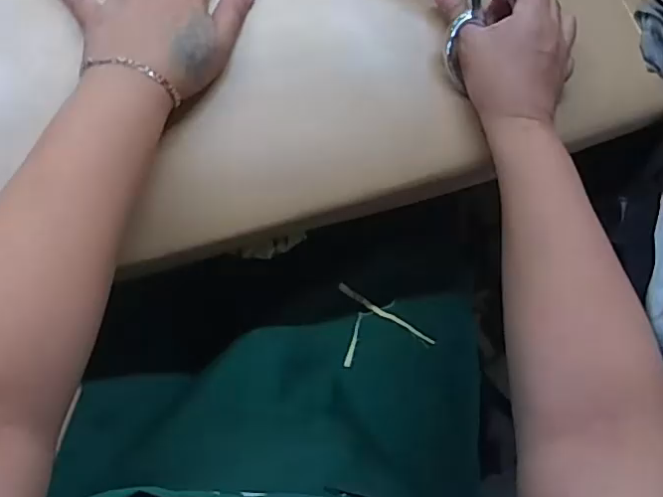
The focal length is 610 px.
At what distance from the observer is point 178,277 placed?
79.5 cm

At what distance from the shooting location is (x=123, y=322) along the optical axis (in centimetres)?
78.4

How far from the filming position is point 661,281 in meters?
0.489

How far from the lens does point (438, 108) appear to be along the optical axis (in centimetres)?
39.9

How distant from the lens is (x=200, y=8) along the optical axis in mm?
336

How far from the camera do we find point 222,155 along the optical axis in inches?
14.22

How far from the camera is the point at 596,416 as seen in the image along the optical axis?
281 mm

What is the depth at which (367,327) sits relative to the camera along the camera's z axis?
476 millimetres
